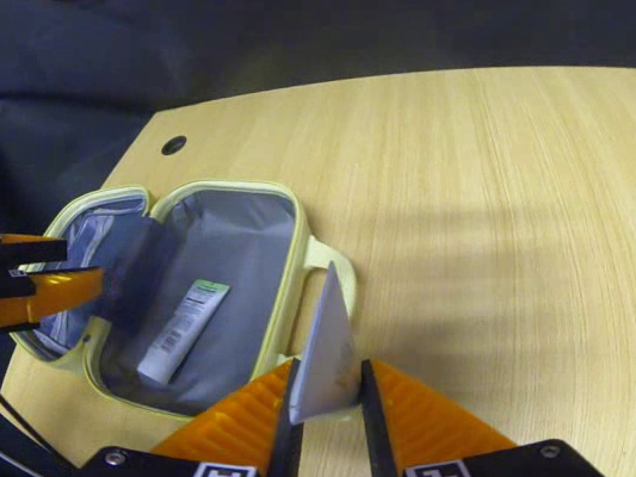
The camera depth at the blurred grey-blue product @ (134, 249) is 423 mm.
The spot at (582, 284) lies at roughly 316 mm from the camera.
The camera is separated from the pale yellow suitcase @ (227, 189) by 447 mm.
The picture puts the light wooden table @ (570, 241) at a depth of 346 mm.
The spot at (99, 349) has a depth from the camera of 352 mm.
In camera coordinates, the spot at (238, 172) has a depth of 561 mm.
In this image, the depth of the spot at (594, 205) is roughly 355 mm.
